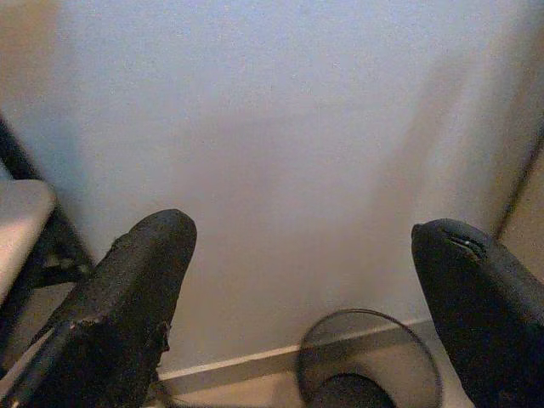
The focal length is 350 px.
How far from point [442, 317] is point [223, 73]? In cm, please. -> 36.4
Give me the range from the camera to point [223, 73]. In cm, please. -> 38.7
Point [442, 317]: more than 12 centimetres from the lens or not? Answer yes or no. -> No
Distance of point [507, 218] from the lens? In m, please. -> 0.631
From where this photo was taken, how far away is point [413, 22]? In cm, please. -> 39.5
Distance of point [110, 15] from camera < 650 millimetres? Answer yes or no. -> Yes
